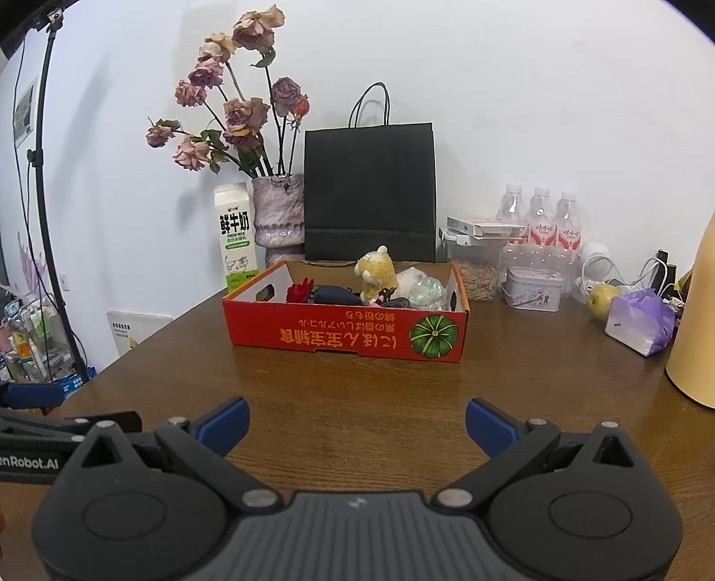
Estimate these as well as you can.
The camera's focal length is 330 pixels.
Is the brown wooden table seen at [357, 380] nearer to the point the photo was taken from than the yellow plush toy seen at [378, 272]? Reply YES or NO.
YES
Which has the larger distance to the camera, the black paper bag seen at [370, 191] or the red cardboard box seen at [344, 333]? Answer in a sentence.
Between the black paper bag seen at [370, 191] and the red cardboard box seen at [344, 333], the greater distance from the camera belongs to the black paper bag.
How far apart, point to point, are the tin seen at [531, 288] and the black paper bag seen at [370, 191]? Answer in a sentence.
A straight line from the tin seen at [531, 288] to the black paper bag seen at [370, 191] would be 34.0 cm long.
